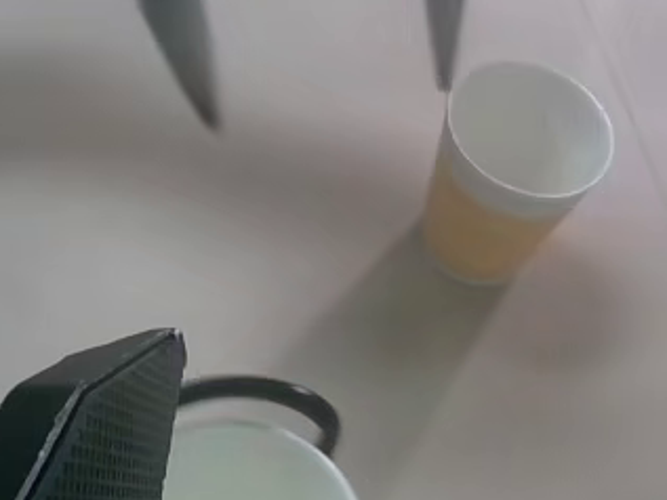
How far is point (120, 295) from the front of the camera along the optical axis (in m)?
0.356

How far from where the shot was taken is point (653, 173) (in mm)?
444

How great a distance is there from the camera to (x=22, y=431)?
7.3 centimetres

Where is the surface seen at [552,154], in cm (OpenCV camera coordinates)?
(9.6, -4.2, 35.8)

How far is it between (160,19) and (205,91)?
2.4cm

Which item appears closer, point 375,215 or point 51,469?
point 51,469

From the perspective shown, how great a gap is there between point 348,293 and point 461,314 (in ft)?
0.175

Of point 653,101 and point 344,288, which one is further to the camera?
point 653,101

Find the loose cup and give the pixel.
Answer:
(518, 173)

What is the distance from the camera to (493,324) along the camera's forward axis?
1.245 ft

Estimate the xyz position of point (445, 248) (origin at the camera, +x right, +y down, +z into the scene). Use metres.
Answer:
(0.051, 0.000, 0.378)

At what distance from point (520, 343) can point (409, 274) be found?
0.060 metres

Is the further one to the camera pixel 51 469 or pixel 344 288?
pixel 344 288

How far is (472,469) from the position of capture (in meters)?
0.341

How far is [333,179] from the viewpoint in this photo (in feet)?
1.331

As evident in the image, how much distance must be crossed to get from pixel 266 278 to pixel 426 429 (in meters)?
0.097

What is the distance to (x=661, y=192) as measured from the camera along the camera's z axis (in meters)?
0.438

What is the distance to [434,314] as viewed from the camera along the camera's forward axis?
1.237 ft
